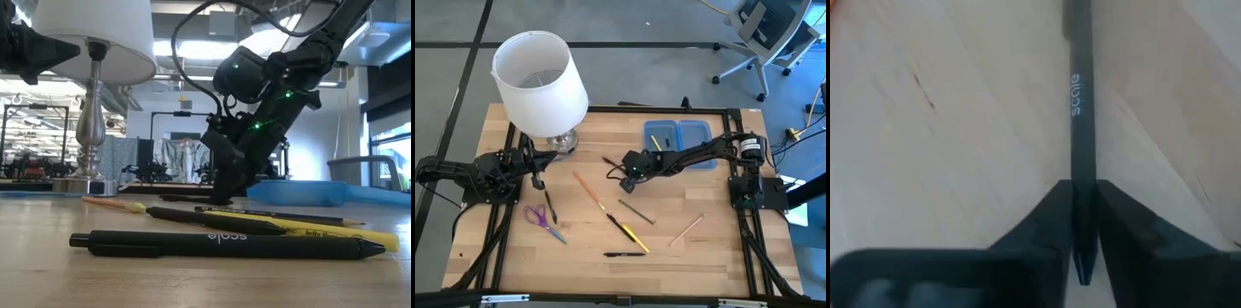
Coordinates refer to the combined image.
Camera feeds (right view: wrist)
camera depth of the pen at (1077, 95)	0.106 m
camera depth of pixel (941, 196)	0.109 m
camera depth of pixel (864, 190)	0.115 m
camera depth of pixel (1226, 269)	0.035 m
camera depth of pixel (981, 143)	0.112 m
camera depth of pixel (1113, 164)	0.101 m
